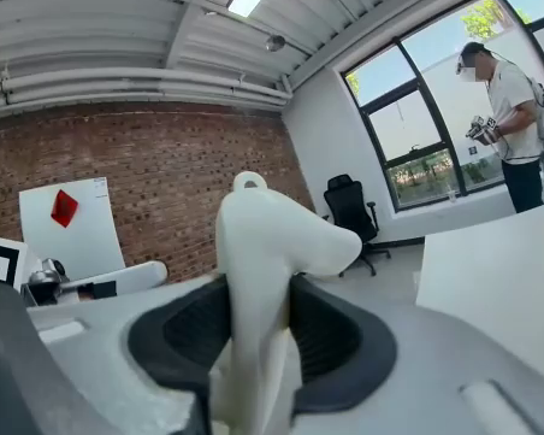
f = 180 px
Prompt: Is pixel [413, 222] less than 100 centimetres out from the lens? True or false?
Response: False

Prompt: Is pixel [161, 228] farther from the camera than pixel [432, 151]? True or false?
Response: False

Prompt: How far away from the viewer does pixel [431, 197] sit, in cm? Digits only.
Response: 188

Prompt: How far is pixel [161, 228] away from pixel [413, 222], in cm? Digits only.
Response: 272

Prompt: Checking: how far is pixel [112, 140] from my camera right now, in cm? Digits only.
Response: 118

Prompt: how far away is pixel [197, 176] from the camera in this shot
Answer in cm. Digits only.
Response: 171

Prompt: How far apart are pixel [431, 197] and pixel [197, 176] in real space, point to point, in cm? Digits only.
Response: 277

Prompt: What's the camera's distance to pixel [249, 21], in cm? Digits only.
Response: 111

